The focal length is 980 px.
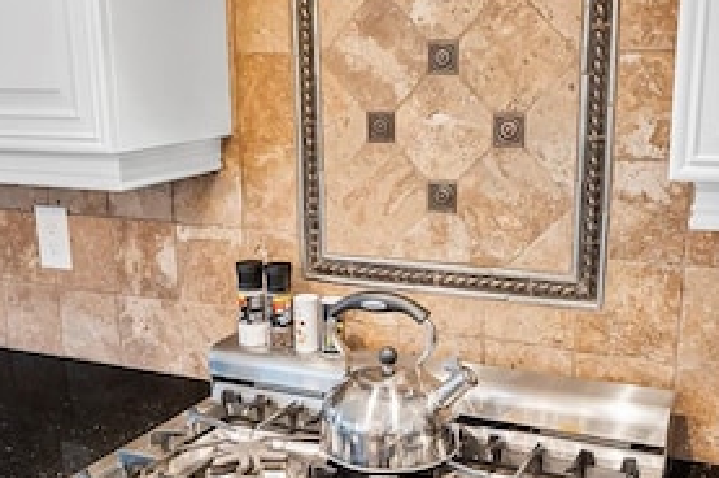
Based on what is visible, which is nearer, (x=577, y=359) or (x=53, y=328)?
(x=577, y=359)

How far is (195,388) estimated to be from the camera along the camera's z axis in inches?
69.1

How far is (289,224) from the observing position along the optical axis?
5.44 ft

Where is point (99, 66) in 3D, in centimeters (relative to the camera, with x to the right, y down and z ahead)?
(-37, -24, 139)

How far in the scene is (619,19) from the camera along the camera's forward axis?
135 centimetres

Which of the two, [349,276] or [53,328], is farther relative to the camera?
[53,328]

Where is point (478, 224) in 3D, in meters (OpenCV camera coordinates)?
(0.18, -0.02, 1.50)

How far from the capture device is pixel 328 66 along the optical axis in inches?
61.8

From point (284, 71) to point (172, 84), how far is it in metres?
0.19

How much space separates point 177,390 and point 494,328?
1.98ft

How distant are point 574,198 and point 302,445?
53 centimetres

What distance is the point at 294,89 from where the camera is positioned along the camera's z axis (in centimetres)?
160

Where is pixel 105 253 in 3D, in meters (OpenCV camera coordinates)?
(-0.48, 0.03, 1.83)

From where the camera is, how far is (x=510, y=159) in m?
1.45

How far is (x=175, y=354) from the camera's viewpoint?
181cm

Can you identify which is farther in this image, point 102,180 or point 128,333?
point 128,333

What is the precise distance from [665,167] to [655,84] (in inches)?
4.4

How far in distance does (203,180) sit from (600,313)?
72cm

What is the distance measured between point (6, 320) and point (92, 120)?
0.73m

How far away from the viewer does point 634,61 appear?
1.35 meters

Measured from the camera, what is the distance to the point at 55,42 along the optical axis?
141 centimetres
